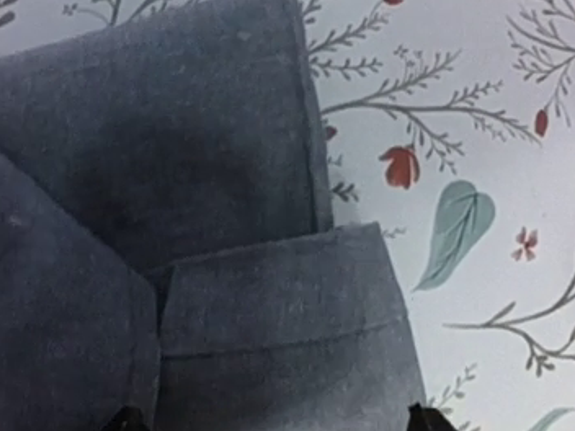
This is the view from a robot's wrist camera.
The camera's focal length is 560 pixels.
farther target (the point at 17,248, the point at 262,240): point at 262,240
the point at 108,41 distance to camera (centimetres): 10.7
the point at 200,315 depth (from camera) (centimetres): 11.2
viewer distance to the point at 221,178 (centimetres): 11.8
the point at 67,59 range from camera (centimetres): 10.4
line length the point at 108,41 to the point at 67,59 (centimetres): 0.9
